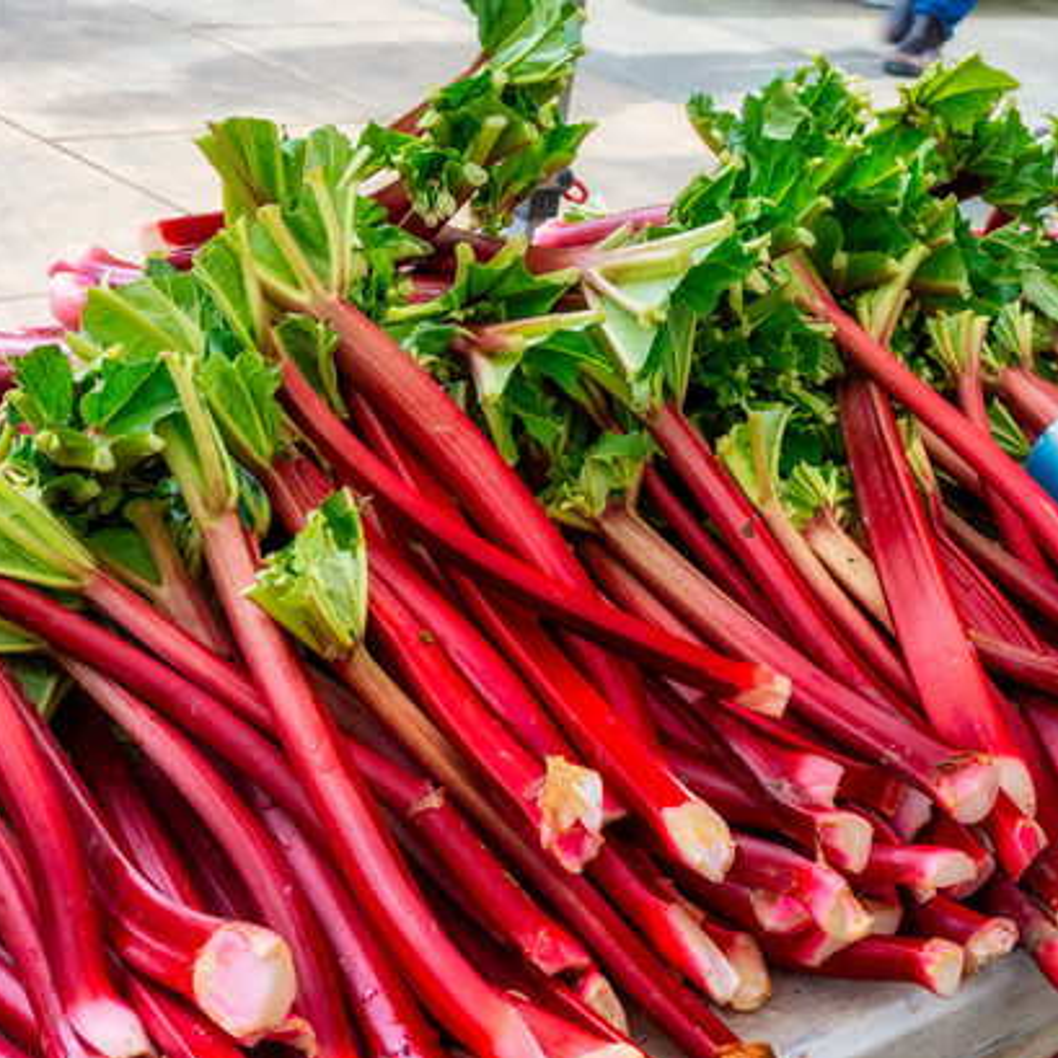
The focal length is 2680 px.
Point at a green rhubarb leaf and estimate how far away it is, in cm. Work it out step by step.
Position in the image: (319, 580)
Opposite edges: (311, 647), (334, 492)
Size in pixels = sqrt((334 - 311)^2 + (647 - 492)^2) = 157 px
Actual size ≈ 8.2 cm
Distance = focal length * actual size / size in pixels = 2680 * 8.2 / 157 = 140.0 cm
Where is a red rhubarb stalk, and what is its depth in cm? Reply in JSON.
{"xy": [997, 479], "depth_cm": 169.1}
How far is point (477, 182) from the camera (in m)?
1.66
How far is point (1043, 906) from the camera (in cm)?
149.5
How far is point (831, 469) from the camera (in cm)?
166.4
